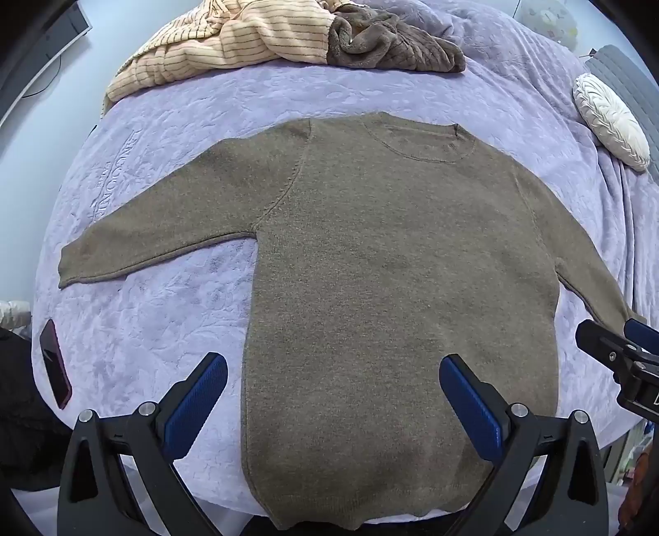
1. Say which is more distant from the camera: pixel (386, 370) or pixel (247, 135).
pixel (247, 135)
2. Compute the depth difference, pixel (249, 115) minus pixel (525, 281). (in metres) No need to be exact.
0.06 m
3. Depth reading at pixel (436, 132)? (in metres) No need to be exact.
0.32 m
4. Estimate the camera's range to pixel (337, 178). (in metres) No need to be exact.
0.30 m
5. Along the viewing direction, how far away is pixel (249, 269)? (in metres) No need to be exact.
0.27 m
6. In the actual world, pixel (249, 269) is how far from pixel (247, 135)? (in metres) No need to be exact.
0.21 m
